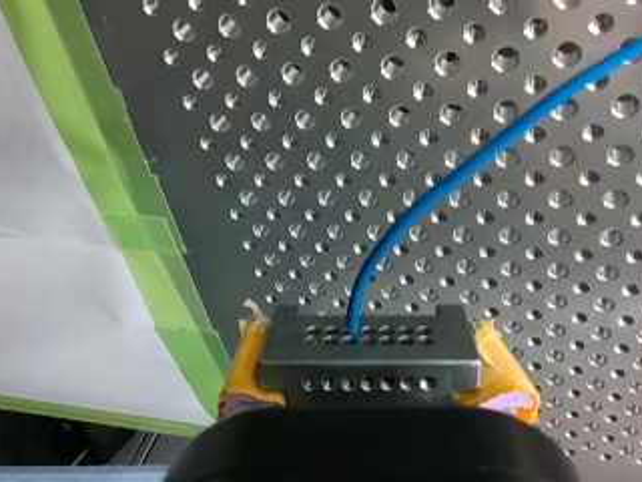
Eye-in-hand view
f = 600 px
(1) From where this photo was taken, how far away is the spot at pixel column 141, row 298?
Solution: 37.7 centimeters
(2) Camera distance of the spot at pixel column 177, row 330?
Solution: 39.0 centimeters
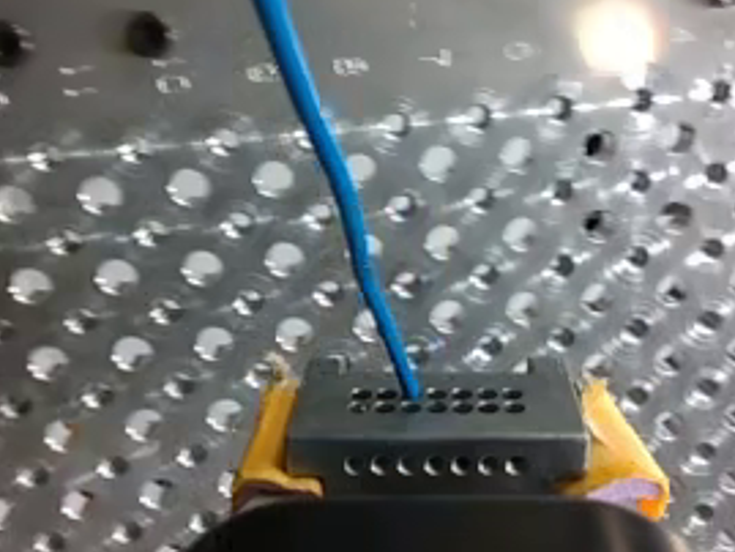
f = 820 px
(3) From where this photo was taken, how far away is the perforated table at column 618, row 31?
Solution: 19.4 centimeters
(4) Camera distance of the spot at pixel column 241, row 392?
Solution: 21.5 centimeters
